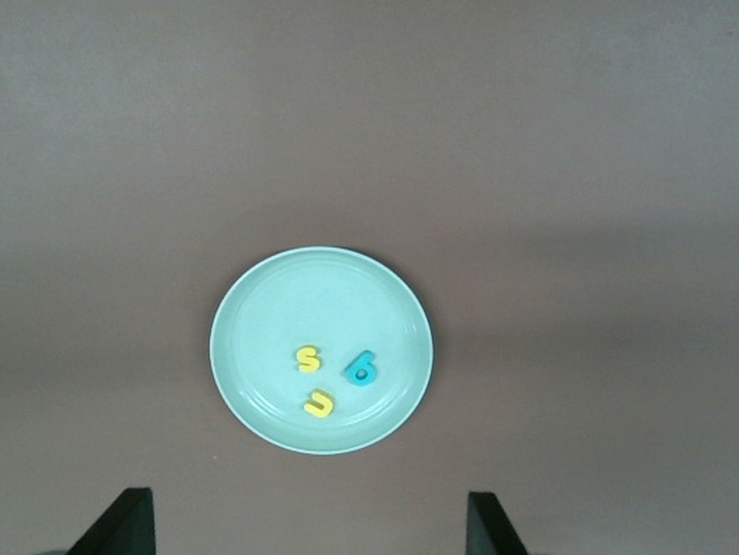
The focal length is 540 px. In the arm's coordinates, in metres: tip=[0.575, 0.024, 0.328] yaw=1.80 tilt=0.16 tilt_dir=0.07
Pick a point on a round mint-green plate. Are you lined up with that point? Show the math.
Round mint-green plate: at (334, 299)
Where the gripper would land: (343, 276)
Offset right in the image: about -0.009 m
Offset up in the image: about -0.021 m
Image right, in the arm's axes = (cos(yaw), sin(yaw)) = (cos(1.80), sin(1.80)) = (-0.227, 0.974)
Image up, in the arm's axes = (-sin(yaw), cos(yaw)) = (-0.974, -0.227)
Move = offset right * image right + offset up * image up = -0.009 * (-0.227, 0.974) + (-0.021) * (-0.974, -0.227) = (0.022, -0.004) m
New position = tip + move = (0.575, 0.024) + (0.022, -0.004) = (0.597, 0.020) m
Length of the move = sqrt(0.022^2 + (-0.004)^2) = 0.022 m
Lined up (within 0.02 m)? 0.022 >= 0.02, so no
